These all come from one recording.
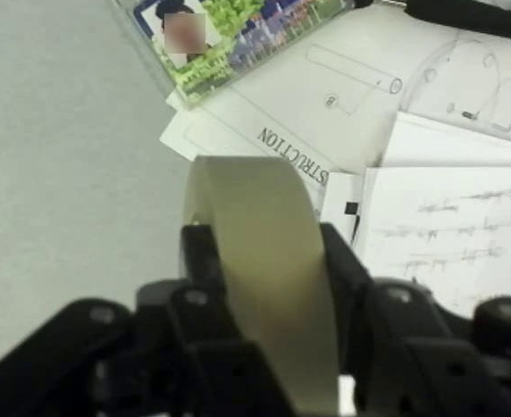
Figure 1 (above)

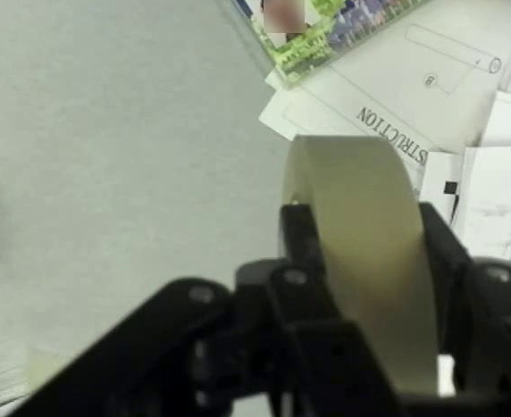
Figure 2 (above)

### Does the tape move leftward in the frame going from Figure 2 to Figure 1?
Yes

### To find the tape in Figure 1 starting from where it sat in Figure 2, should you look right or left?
Left

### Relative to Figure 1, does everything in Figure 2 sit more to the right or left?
Right

